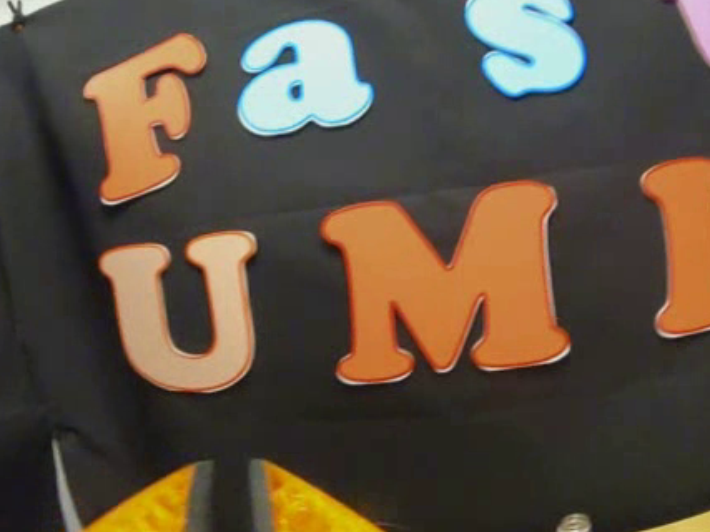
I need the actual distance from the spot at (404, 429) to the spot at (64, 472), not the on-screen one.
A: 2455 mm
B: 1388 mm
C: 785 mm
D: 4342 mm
C: 785 mm
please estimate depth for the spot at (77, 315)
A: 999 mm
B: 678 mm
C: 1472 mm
A: 999 mm
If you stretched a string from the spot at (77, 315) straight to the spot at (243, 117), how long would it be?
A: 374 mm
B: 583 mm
B: 583 mm
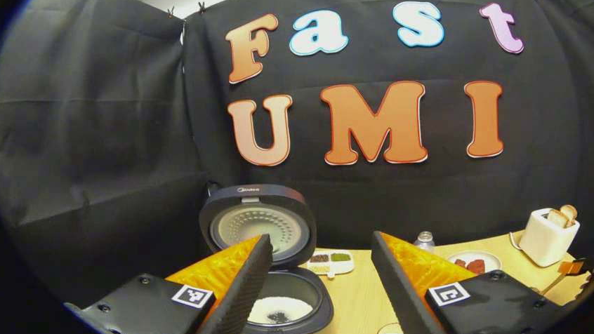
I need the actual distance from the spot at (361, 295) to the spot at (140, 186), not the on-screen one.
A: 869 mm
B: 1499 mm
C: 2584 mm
A: 869 mm
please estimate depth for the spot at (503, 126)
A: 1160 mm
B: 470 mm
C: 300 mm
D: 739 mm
B: 470 mm
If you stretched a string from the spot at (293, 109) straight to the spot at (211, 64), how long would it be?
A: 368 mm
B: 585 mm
B: 585 mm
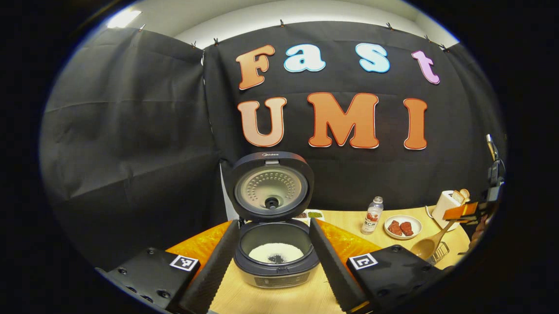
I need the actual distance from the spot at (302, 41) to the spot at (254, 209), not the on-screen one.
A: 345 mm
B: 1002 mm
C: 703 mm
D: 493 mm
B: 1002 mm
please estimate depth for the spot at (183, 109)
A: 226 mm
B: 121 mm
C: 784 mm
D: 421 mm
C: 784 mm
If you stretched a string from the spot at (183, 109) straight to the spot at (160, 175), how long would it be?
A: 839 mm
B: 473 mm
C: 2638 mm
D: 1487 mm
B: 473 mm
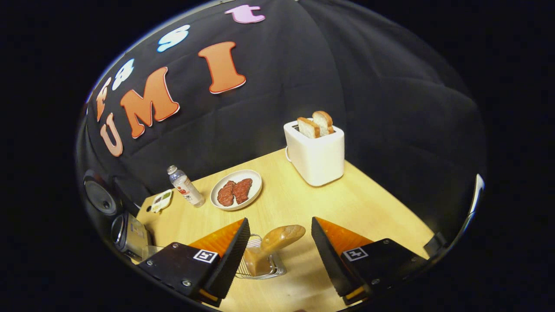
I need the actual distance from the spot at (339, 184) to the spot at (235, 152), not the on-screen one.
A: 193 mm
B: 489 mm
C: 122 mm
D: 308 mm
B: 489 mm
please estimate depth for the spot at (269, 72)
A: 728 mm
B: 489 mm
B: 489 mm
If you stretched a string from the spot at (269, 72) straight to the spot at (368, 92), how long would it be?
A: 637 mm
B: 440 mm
B: 440 mm
